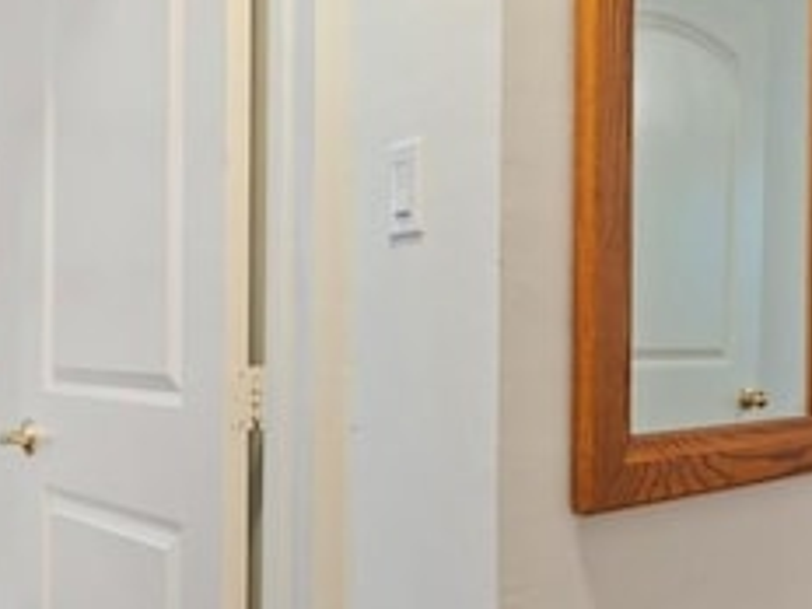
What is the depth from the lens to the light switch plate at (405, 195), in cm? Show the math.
Edge pixels: (402, 138), (406, 240)
Real size across the line of sight: about 12.0 cm
Apparent size = sqrt((406 - 402)^2 + (240 - 138)^2) = 102 px
Focal length: about 1030 px
Distance from the camera = focal length * real size / apparent size = 1030 * 12.0 / 102 = 121.2 cm
